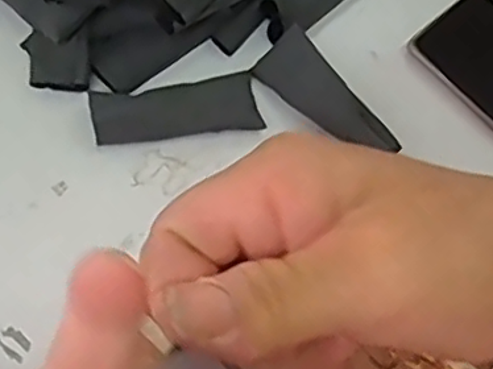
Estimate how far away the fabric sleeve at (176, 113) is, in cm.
46.6
